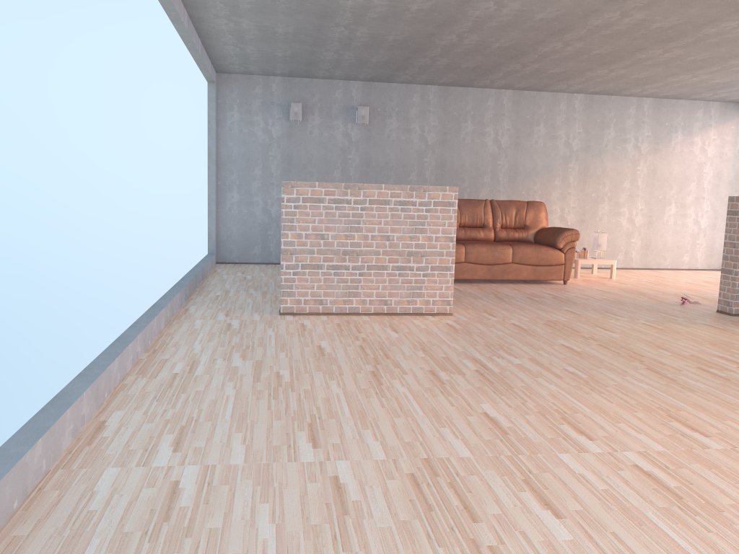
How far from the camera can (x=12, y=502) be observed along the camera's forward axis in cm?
189

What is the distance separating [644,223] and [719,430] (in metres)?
7.21

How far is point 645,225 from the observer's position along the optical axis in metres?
9.39

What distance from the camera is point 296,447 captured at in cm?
245

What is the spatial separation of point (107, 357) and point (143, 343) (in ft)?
2.16

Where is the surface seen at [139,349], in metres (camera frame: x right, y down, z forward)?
(-1.32, 0.42, 3.67)

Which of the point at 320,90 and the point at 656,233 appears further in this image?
the point at 656,233

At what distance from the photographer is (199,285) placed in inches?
258

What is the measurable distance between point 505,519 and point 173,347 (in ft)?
8.49

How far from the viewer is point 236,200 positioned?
8479mm

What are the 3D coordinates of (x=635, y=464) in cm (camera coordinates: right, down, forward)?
(99, 70, 239)

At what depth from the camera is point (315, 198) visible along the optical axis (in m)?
5.01

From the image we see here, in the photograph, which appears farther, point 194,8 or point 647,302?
point 647,302

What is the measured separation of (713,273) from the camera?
30.2ft

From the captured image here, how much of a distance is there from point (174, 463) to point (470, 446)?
1.12 m

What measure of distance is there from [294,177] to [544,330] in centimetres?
475

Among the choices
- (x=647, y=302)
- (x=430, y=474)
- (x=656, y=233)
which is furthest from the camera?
(x=656, y=233)

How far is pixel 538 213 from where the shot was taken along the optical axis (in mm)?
8059

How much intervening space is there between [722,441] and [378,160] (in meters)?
6.59

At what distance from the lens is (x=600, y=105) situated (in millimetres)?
9049

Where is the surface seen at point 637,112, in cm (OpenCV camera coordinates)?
(383, -236, 914)

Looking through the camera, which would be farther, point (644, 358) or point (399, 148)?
point (399, 148)

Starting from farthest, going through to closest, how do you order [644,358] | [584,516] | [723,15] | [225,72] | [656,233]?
[656,233] → [225,72] → [723,15] → [644,358] → [584,516]
